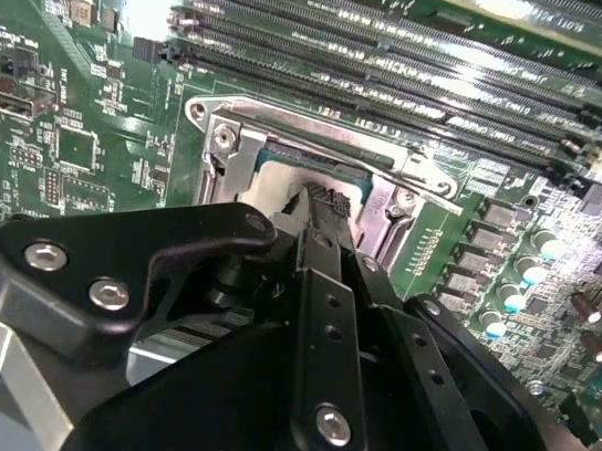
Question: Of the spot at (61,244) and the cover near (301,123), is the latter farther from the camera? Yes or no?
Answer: yes

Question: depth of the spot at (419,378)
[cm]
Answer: It's about 8.1 centimeters away.

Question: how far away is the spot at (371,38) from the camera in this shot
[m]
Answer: 0.141 meters from the camera.

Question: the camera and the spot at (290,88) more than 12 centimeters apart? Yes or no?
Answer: yes

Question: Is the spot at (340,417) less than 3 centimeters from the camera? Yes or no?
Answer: no

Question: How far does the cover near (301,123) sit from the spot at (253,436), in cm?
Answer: About 11.4 centimeters.

